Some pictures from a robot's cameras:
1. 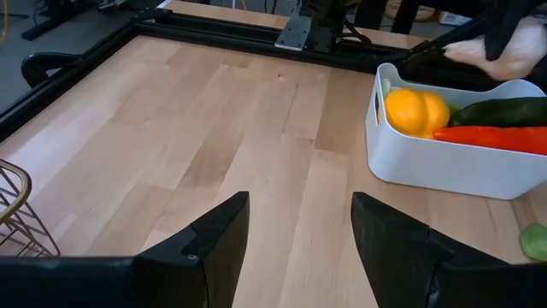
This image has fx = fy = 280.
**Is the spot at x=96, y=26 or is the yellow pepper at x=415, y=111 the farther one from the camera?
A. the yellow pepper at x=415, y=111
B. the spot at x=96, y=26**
B.

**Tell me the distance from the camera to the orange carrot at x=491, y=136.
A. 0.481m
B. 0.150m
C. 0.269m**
C.

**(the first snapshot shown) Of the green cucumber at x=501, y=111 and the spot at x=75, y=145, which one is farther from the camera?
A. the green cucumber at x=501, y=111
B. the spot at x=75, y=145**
B.

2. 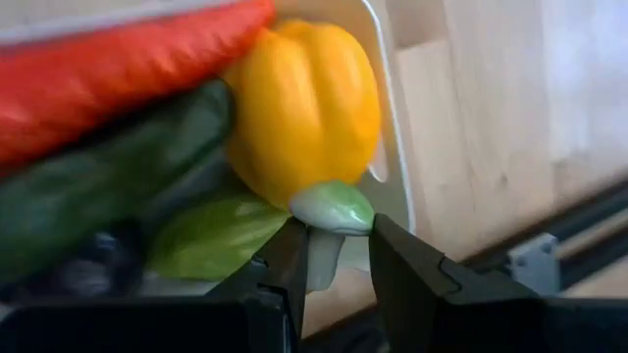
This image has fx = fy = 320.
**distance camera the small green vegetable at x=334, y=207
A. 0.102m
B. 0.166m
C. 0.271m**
A.

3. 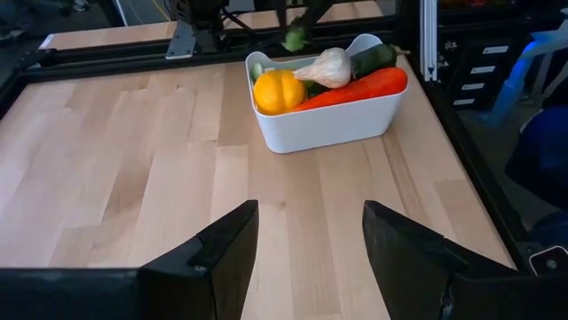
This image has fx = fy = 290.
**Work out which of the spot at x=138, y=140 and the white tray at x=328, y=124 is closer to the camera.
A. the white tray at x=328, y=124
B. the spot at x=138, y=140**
A.

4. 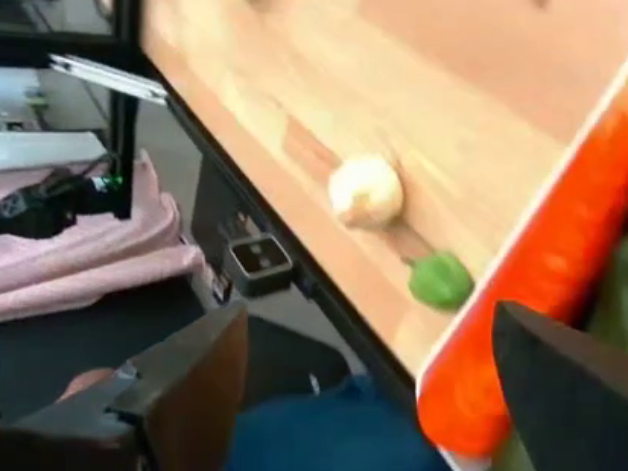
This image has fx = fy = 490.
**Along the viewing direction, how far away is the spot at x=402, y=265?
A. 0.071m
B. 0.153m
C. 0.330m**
C.

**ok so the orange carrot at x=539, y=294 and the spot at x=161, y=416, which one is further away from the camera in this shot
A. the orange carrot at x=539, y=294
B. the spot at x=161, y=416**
A.

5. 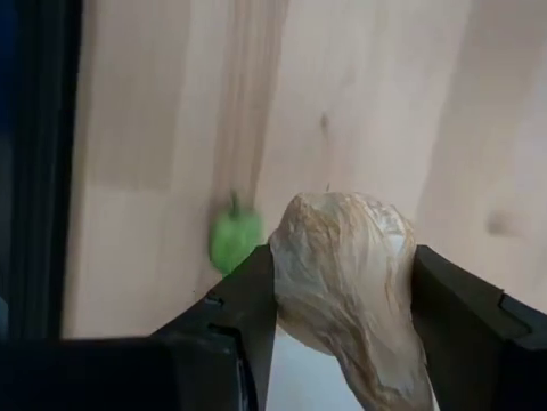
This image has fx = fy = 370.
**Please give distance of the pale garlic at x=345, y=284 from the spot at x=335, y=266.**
0.005m

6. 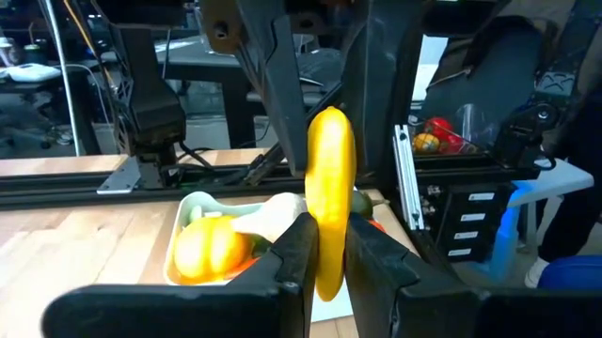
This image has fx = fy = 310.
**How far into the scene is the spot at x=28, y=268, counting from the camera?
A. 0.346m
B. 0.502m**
A.

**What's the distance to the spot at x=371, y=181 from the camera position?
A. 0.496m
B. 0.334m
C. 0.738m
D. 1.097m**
A.

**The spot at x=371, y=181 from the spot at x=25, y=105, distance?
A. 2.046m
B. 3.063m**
B.

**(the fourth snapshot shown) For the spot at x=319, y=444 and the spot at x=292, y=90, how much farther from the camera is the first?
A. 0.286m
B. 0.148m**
A.

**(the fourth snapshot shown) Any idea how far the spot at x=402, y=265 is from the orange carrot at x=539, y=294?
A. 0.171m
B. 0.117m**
A.

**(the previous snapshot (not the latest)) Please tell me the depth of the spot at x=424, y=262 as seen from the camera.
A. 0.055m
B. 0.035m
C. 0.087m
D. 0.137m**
C.

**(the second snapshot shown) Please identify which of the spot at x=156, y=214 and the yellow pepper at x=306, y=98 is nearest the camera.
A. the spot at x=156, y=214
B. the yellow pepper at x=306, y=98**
B.

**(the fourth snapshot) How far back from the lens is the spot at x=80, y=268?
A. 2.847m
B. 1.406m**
A.

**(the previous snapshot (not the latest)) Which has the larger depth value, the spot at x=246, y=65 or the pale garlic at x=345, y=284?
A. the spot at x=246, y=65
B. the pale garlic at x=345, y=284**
A.

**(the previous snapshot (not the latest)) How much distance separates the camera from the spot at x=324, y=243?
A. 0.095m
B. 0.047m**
A.

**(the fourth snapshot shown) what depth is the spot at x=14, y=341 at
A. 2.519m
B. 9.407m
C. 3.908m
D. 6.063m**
A.

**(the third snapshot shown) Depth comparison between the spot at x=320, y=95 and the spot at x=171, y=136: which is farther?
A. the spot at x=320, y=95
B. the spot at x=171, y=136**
B.

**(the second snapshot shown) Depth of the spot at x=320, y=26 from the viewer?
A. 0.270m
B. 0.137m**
B.

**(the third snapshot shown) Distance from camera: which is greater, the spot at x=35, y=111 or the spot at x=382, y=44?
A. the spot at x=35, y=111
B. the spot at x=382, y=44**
A.

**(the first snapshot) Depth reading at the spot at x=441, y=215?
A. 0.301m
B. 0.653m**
A.

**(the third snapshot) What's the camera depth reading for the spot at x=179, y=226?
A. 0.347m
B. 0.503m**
A.

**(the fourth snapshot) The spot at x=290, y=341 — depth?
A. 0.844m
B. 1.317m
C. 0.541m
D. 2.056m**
A.

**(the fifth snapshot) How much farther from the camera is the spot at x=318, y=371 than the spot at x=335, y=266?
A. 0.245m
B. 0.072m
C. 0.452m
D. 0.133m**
D.

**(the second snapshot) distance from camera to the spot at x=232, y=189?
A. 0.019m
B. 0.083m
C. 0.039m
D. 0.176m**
D.

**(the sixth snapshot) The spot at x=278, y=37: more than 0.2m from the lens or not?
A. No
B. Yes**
A.

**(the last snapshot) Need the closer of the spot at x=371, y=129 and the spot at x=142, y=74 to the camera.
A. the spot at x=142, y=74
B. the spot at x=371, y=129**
B.

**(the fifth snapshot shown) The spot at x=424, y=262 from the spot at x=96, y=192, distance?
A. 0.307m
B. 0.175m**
B.

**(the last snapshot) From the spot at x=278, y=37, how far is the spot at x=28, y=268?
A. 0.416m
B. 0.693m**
A.

